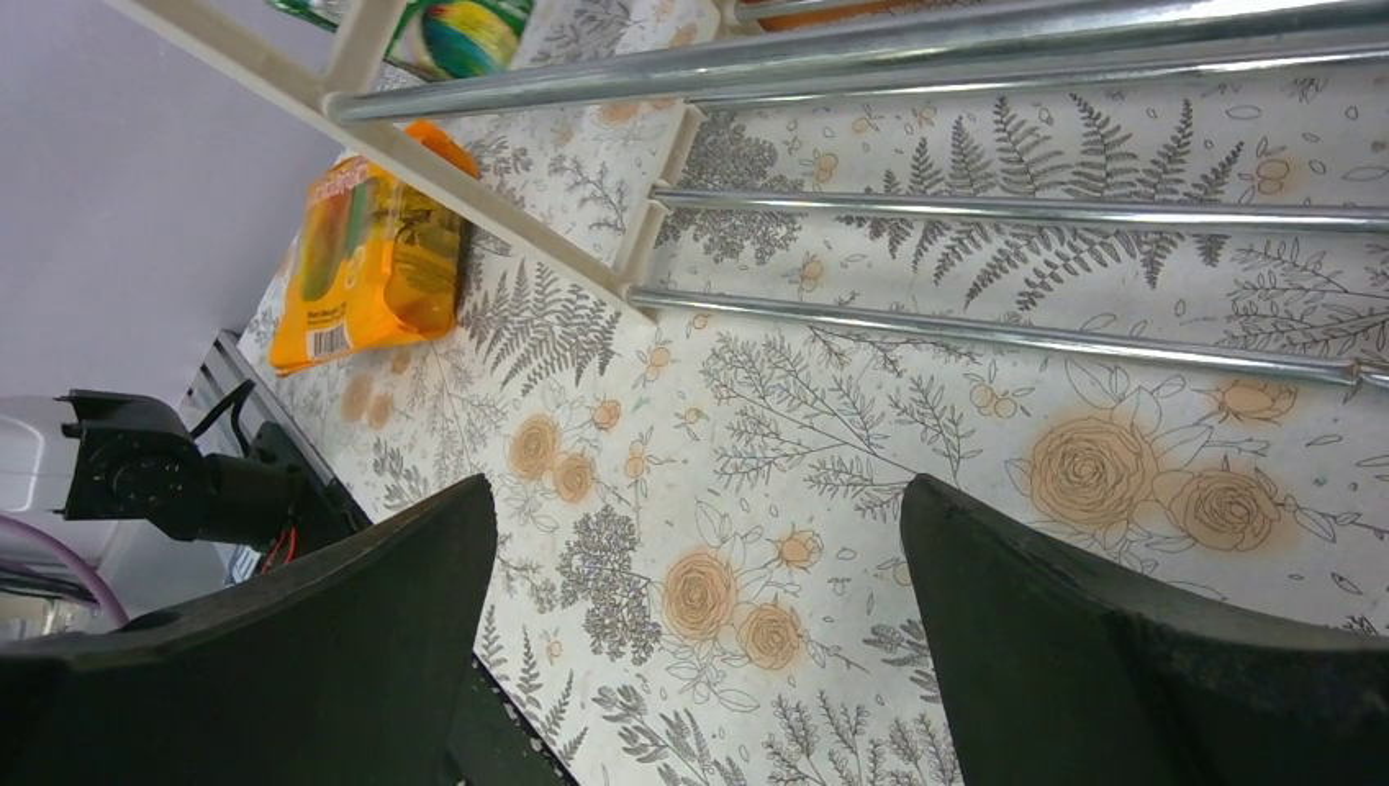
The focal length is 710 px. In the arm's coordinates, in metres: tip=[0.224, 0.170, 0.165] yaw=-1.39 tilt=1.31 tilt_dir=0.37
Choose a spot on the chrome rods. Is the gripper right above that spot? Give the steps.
Chrome rods: at (983, 210)
Spot straight below the gripper: (933, 574)
Gap right in the picture ~ 0.040 m
Gap up in the picture ~ 0.149 m
Picture right, in the arm's axes = (cos(yaw), sin(yaw)) = (cos(-1.39), sin(-1.39)) = (0.180, -0.984)
Picture up, in the arm's axes = (-sin(yaw), cos(yaw)) = (0.984, 0.180)
Move = gap right * picture right + gap up * picture up = 0.040 * (0.180, -0.984) + 0.149 * (0.984, 0.180) = (0.154, -0.013) m
Target = tip + move = (0.224, 0.170) + (0.154, -0.013) = (0.378, 0.157) m
Length of the move = sqrt(0.154**2 + (-0.013)**2) = 0.155 m
Lined up (within 0.02 m)? 0.155 >= 0.02, so no
